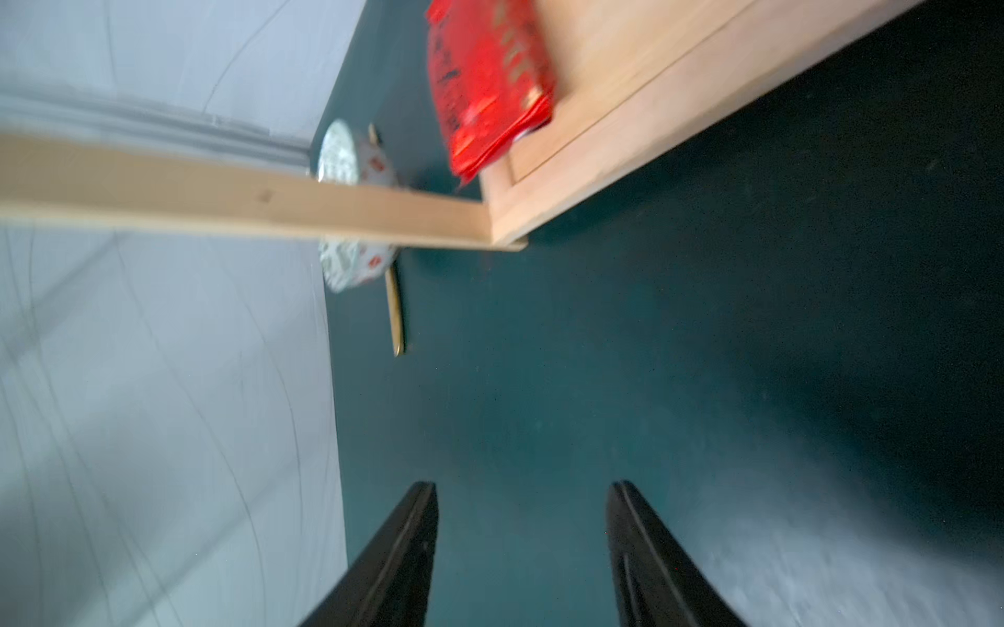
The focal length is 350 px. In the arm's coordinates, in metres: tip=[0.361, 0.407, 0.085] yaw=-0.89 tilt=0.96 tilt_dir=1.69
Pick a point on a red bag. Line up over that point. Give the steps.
Red bag: at (489, 66)
Spot straight below the gripper: (653, 439)
Gap right in the image ≈ -0.043 m
Gap up in the image ≈ 0.139 m
Image right, in the arm's axes = (cos(yaw), sin(yaw)) = (cos(-0.89), sin(-0.89)) = (0.629, -0.777)
Image up, in the arm's axes = (-sin(yaw), cos(yaw)) = (0.777, 0.629)
Move = gap right · image right + gap up · image up = -0.043 · (0.629, -0.777) + 0.139 · (0.777, 0.629) = (0.081, 0.121) m
New position = tip + move = (0.361, 0.407) + (0.081, 0.121) = (0.442, 0.528) m
Length of the move = √(0.081² + 0.121²) = 0.146 m
Lined up before moving (within 0.02 m)? 0.146 ≥ 0.02, so no
